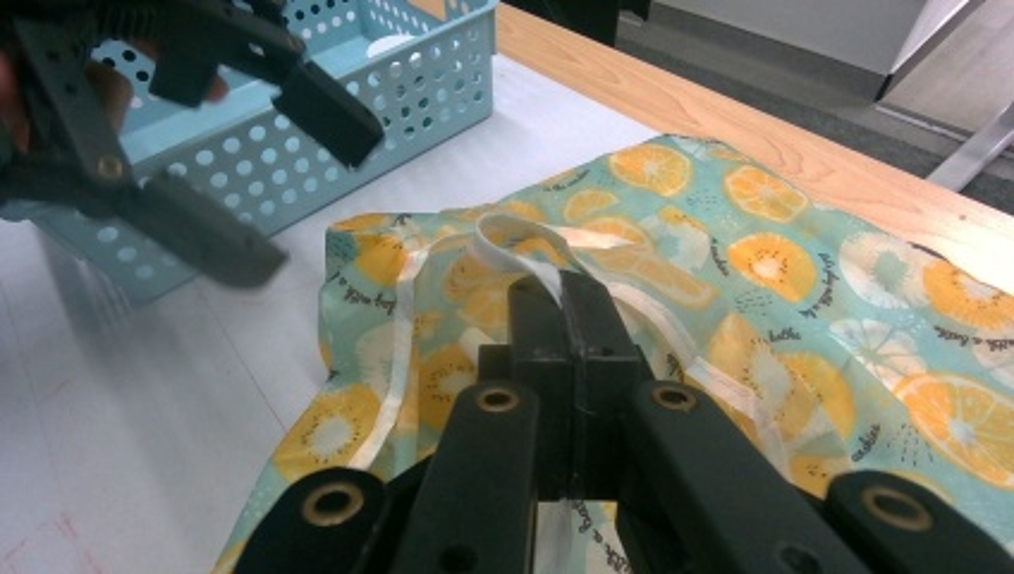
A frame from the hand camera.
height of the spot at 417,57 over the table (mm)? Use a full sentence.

Measured up from the table, the spot at 417,57 is at 81 mm.

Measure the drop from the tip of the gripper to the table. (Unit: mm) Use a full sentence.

The tool tip's height over the table is 140 mm.

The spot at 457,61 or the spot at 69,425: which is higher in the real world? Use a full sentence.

The one that's higher is the spot at 457,61.

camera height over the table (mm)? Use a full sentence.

The camera is 230 mm above the table.

